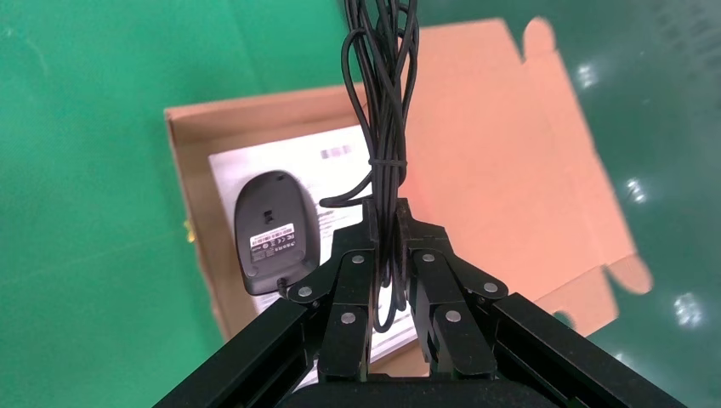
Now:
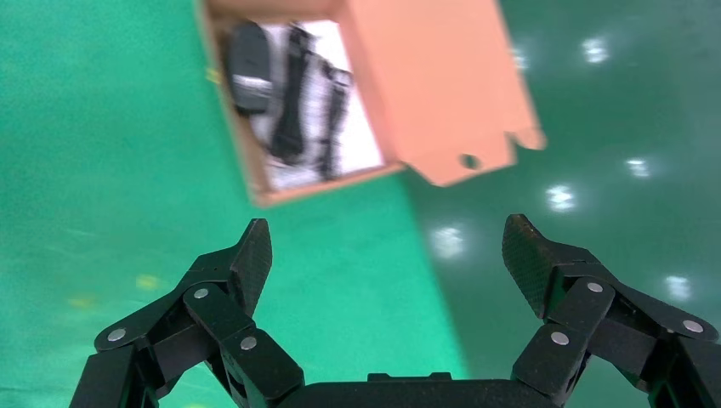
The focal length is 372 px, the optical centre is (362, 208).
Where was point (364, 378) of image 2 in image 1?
out of view
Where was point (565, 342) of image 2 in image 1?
on the gripper
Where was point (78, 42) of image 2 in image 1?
out of view
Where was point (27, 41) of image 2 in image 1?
out of view
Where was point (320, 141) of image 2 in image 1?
hidden
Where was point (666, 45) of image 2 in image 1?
out of view
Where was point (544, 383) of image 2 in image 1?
on the gripper
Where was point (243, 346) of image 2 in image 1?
on the gripper
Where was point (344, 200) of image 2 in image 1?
hidden
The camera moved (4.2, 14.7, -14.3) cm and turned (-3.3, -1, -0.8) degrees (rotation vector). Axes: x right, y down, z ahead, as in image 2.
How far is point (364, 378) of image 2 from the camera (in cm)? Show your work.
Same point in image 1: out of view, so can't triangulate
Depth ≈ 44.0 cm
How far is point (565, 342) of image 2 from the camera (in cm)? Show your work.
Same point in image 1: it moves with the camera, so can't triangulate
Depth ≈ 7.9 cm
